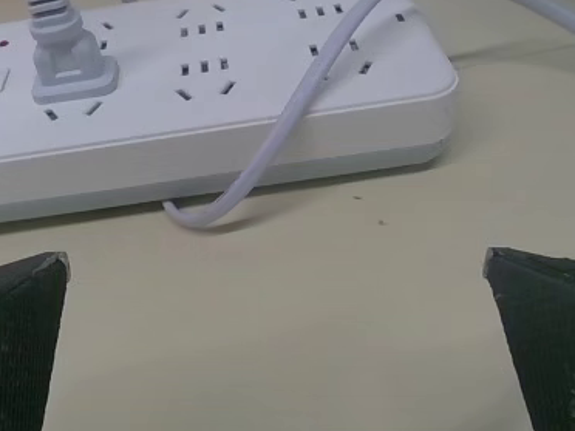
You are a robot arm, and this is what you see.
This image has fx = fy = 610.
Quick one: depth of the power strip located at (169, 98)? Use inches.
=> 7.8
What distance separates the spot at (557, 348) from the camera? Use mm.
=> 83
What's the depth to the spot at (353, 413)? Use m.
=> 0.143
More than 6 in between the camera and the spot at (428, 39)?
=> yes
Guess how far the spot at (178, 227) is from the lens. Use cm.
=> 19.9
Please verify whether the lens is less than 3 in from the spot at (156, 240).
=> no
